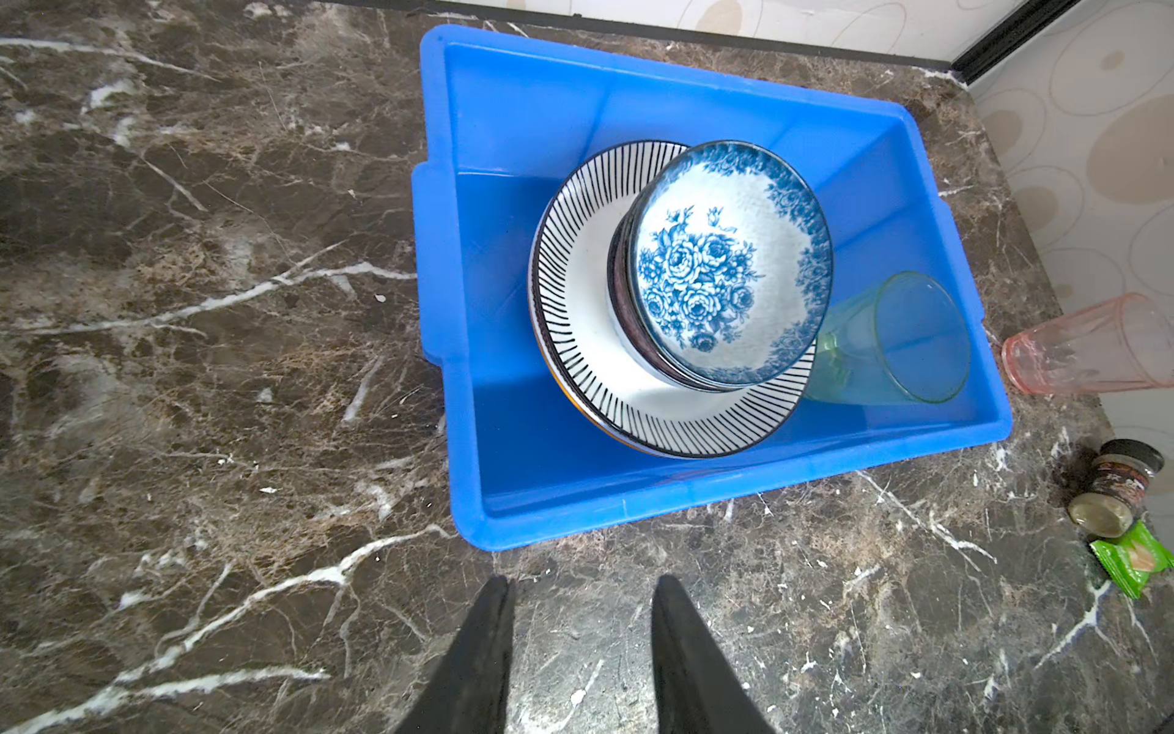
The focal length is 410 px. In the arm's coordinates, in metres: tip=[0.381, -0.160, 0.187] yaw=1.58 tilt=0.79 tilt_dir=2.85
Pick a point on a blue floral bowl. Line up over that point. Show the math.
Blue floral bowl: at (723, 266)
Spot straight below the gripper: (521, 557)
Gap right in the picture ≈ 0.123 m
Gap up in the picture ≈ 0.149 m
Picture right, in the arm's axes = (cos(yaw), sin(yaw)) = (cos(1.58), sin(1.58)) = (-0.009, 1.000)
Picture up, in the arm's axes = (-sin(yaw), cos(yaw)) = (-1.000, -0.009)
Move = gap right × picture right + gap up × picture up = 0.123 × (-0.009, 1.000) + 0.149 × (-1.000, -0.009) = (-0.150, 0.122) m
Goal = tip + move = (0.381, -0.160) + (-0.150, 0.122) = (0.231, -0.038) m
Distance to move = √((-0.150)² + 0.122²) = 0.193 m
Lined up before the move (within 0.02 m)? 0.193 ≥ 0.02, so no
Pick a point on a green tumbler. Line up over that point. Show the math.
Green tumbler: at (902, 343)
Spot straight below the gripper: (521, 557)
Gap right in the picture ≈ 0.300 m
Gap up in the picture ≈ 0.126 m
Picture right, in the arm's axes = (cos(yaw), sin(yaw)) = (cos(1.58), sin(1.58)) = (-0.009, 1.000)
Picture up, in the arm's axes = (-sin(yaw), cos(yaw)) = (-1.000, -0.009)
Move = gap right × picture right + gap up × picture up = 0.300 × (-0.009, 1.000) + 0.126 × (-1.000, -0.009) = (-0.129, 0.299) m
Goal = tip + move = (0.381, -0.160) + (-0.129, 0.299) = (0.252, 0.139) m
Distance to move = √((-0.129)² + 0.299²) = 0.326 m
Lined up before the move (within 0.02 m)? 0.326 ≥ 0.02, so no
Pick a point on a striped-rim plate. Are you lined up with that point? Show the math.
Striped-rim plate: at (584, 304)
Spot straight below the gripper: (521, 557)
Gap right in the picture ≈ 0.047 m
Gap up in the picture ≈ 0.135 m
Picture right, in the arm's axes = (cos(yaw), sin(yaw)) = (cos(1.58), sin(1.58)) = (-0.009, 1.000)
Picture up, in the arm's axes = (-sin(yaw), cos(yaw)) = (-1.000, -0.009)
Move = gap right × picture right + gap up × picture up = 0.047 × (-0.009, 1.000) + 0.135 × (-1.000, -0.009) = (-0.135, 0.046) m
Goal = tip + move = (0.381, -0.160) + (-0.135, 0.046) = (0.246, -0.114) m
Distance to move = √((-0.135)² + 0.046²) = 0.143 m
Lined up (within 0.02 m)? 0.143 ≥ 0.02, so no
